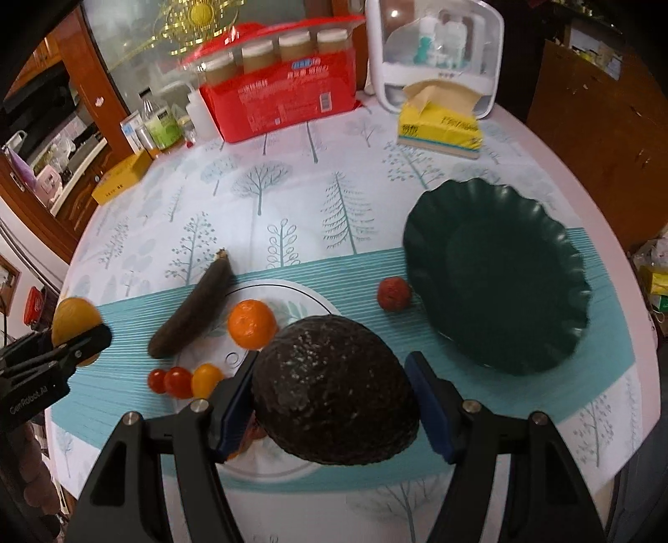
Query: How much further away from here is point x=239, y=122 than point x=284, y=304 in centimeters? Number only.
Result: 12.7
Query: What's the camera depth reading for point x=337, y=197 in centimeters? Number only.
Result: 31.2
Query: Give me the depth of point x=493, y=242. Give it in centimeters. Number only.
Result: 24.9
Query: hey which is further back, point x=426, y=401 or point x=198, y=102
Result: point x=198, y=102
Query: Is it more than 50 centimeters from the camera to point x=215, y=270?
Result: no
